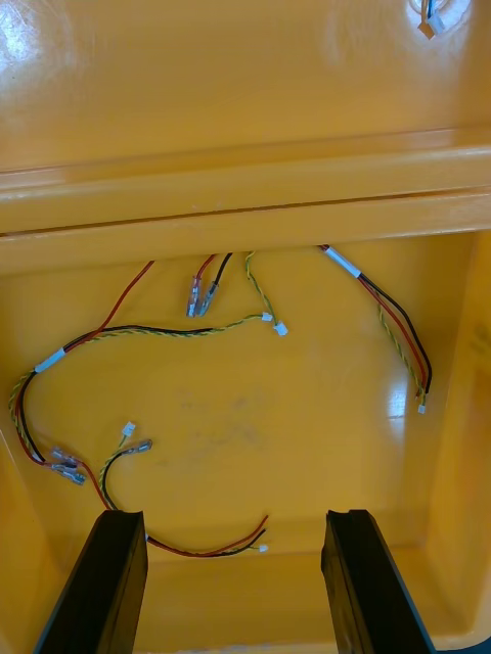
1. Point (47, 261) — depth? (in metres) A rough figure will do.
0.15 metres.
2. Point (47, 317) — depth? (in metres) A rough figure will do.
0.23 metres.
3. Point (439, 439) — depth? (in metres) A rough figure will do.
0.28 metres.
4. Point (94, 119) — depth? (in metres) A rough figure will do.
0.19 metres.
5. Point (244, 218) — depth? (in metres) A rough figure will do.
0.15 metres.
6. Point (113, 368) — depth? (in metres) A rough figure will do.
0.25 metres.
